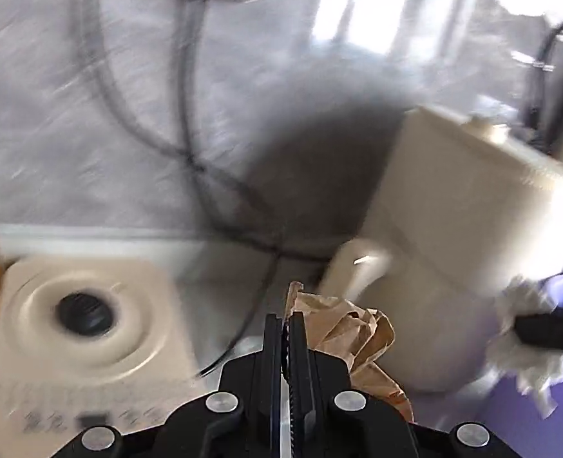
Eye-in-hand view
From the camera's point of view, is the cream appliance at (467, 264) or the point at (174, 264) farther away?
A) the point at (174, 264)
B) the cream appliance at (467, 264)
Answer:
A)
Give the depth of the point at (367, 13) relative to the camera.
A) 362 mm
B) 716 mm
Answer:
A)
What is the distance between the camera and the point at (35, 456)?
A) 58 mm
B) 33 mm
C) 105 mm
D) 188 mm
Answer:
D)
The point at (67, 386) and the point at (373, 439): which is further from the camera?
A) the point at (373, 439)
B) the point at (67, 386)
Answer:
B)
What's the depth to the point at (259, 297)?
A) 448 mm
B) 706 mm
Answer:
A)
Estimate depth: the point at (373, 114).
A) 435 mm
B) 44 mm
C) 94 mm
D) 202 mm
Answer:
A)
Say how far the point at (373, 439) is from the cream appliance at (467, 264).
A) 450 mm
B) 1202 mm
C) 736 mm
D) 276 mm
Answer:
D)
